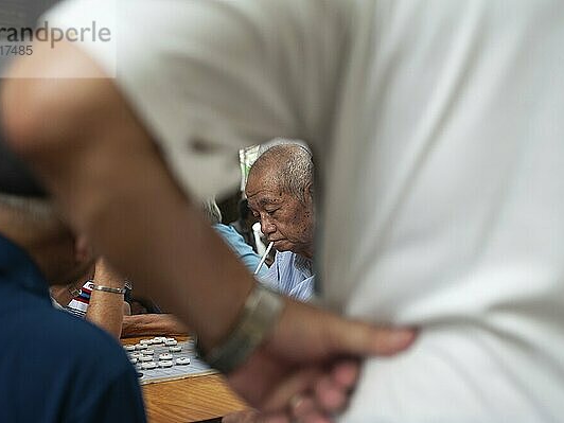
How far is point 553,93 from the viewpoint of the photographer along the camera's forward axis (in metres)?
0.53

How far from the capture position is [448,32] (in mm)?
509

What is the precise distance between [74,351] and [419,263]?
0.65m

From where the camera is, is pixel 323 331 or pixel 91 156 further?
pixel 323 331

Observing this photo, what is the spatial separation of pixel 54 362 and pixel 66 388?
4 cm

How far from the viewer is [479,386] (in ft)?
1.68

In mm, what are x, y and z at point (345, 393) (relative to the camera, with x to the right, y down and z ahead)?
(44, 128, 556)

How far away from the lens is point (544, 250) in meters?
0.52

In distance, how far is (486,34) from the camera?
51 centimetres

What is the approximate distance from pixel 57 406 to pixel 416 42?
0.73 m

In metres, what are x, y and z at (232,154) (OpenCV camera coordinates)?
(-0.03, -0.04, 0.50)

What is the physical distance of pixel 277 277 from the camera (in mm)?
2918

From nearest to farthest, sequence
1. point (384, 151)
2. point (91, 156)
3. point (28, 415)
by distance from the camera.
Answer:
1. point (91, 156)
2. point (384, 151)
3. point (28, 415)

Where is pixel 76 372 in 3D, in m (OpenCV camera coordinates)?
(-0.27, 0.21, 1.04)

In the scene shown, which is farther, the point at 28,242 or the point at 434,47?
the point at 28,242

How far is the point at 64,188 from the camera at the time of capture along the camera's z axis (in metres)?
0.47

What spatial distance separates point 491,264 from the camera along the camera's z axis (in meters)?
0.52

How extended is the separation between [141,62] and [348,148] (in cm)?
16

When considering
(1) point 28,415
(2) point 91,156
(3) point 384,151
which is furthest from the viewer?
(1) point 28,415

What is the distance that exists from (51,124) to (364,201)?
215mm

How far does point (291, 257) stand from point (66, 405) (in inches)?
75.1

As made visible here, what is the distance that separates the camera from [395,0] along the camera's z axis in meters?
0.51
